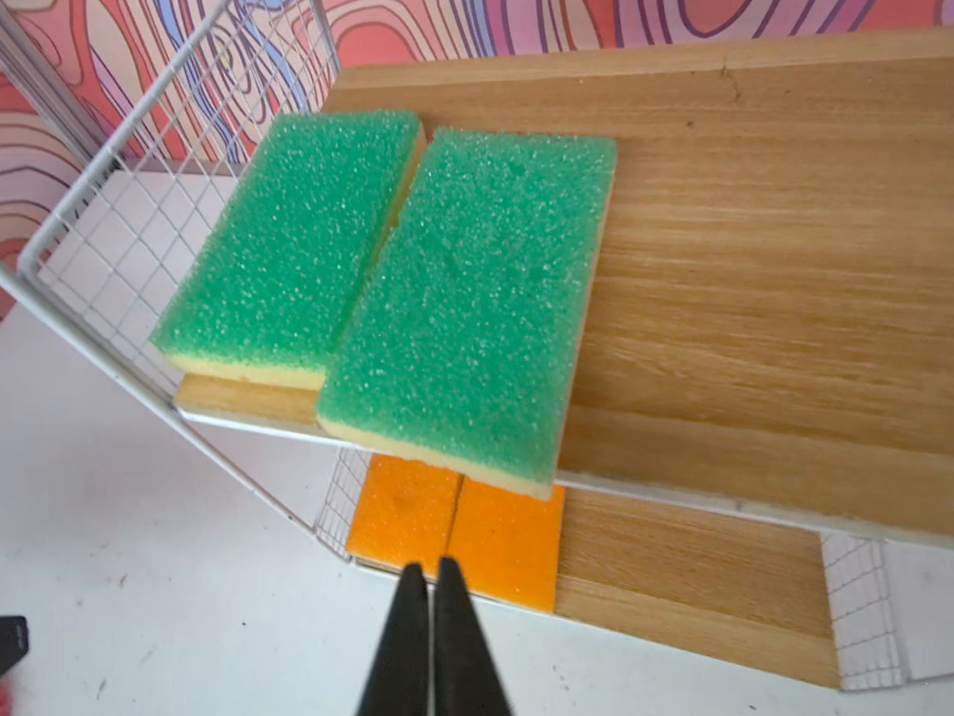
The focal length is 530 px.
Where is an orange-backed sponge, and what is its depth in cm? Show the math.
Position in the image: (503, 542)
Edge pixels: (450, 540), (558, 550)
Apparent span = √((558 − 450)² + (550 − 540)²) = 108 px
True span ≈ 6.8 cm
Distance from the camera = focal length × true span / apparent span = 530 × 6.8 / 108 = 33.4 cm
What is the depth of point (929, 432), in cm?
13.3
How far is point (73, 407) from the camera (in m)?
0.512
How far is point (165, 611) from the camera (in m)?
0.391
